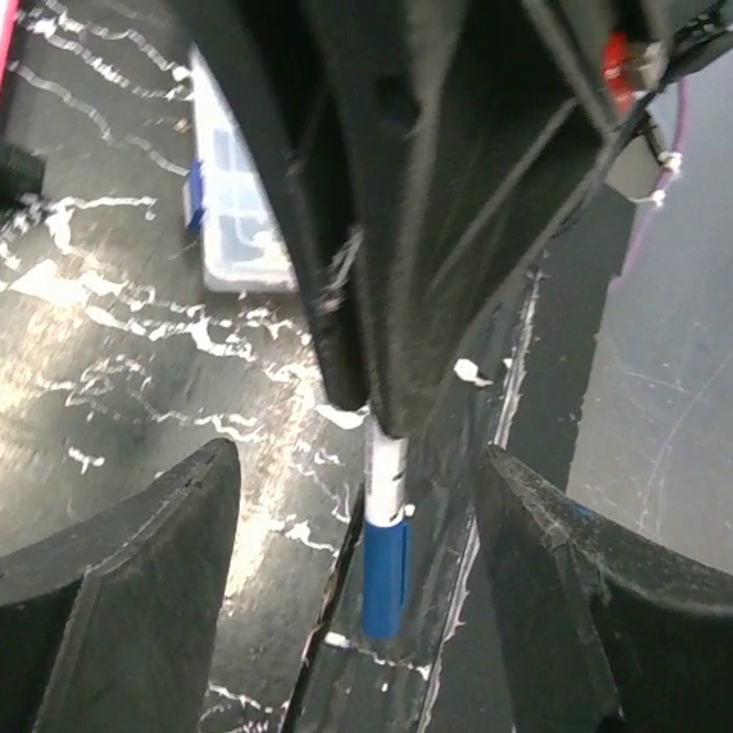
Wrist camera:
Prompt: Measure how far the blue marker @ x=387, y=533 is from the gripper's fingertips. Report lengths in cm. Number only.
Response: 3.6

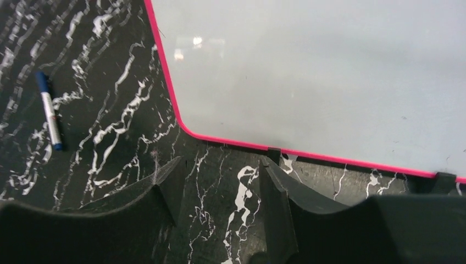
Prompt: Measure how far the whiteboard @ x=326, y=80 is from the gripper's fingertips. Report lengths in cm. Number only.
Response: 10.7

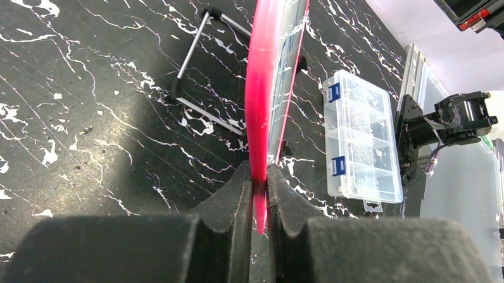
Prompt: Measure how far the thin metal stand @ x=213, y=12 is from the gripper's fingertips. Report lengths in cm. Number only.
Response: 28.9

